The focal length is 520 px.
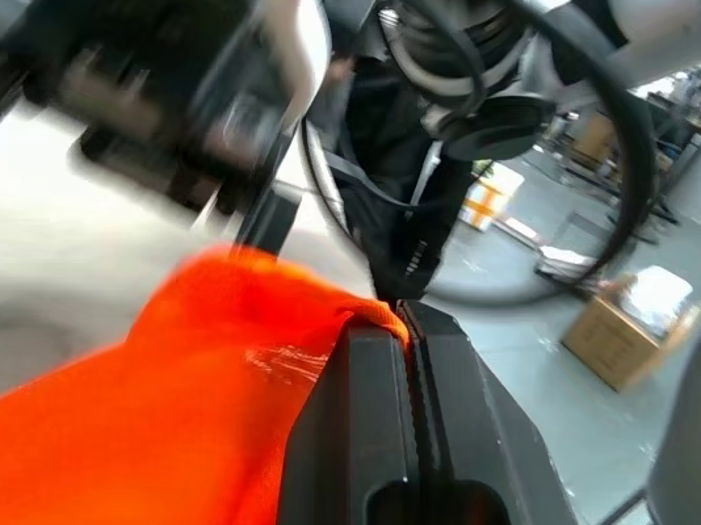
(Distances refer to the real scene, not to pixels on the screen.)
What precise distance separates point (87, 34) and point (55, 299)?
0.120m

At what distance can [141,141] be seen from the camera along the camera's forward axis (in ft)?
0.394

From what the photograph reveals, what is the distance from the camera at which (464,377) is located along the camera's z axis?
0.068 m

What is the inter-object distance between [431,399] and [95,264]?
0.644 ft

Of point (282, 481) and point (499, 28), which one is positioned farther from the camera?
point (499, 28)

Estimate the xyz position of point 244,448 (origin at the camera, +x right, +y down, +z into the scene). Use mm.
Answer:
(-19, 33, 90)

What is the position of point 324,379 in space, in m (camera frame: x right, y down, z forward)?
(-0.004, 0.017, 0.073)

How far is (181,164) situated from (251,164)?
0.054 feet

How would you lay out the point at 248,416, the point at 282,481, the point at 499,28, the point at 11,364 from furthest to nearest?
the point at 499,28
the point at 11,364
the point at 248,416
the point at 282,481

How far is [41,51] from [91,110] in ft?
0.047

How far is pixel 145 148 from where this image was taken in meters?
0.123

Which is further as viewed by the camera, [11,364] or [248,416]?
[11,364]

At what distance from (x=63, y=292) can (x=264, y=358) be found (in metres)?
0.131

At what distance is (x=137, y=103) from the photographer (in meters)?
0.114

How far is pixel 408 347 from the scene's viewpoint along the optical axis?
0.252 ft

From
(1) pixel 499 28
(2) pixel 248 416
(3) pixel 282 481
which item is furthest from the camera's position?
(1) pixel 499 28

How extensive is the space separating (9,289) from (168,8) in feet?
0.442

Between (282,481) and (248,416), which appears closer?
(282,481)

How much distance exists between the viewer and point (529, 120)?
0.944ft

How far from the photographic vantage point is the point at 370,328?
0.080 meters

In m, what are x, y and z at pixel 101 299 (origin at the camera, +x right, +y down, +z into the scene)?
(-0.099, 0.015, 0.203)

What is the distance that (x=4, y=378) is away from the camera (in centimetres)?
15.8

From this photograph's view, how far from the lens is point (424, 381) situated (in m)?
0.067
